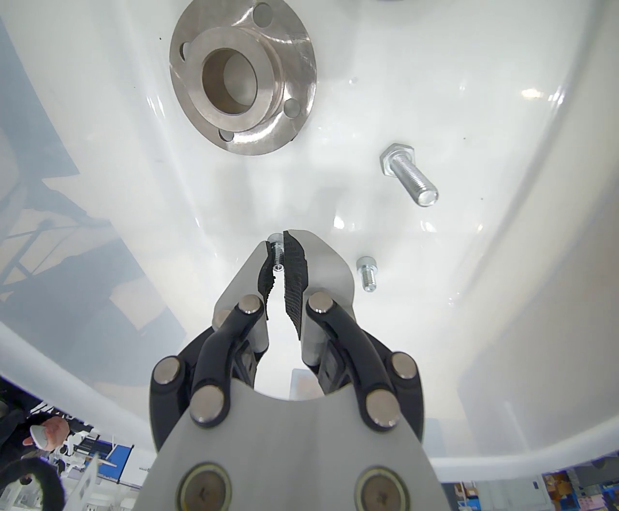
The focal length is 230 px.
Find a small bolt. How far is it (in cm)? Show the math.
Location: (366, 265)
Edges: (364, 256), (371, 291)
Size in pixels = sqrt((371 - 364)**2 + (291 - 256)**2) = 36 px
Physical size ~ 2.2 cm
Distance = focal length * physical size / size in pixels = 230 * 2.2 / 36 = 14.1 cm
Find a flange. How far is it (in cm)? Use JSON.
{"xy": [215, 36], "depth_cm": 6.6}
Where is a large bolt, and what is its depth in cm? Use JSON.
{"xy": [398, 157], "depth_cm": 9.9}
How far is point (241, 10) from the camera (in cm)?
7.1
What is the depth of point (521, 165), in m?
0.101
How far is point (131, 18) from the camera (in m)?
0.082
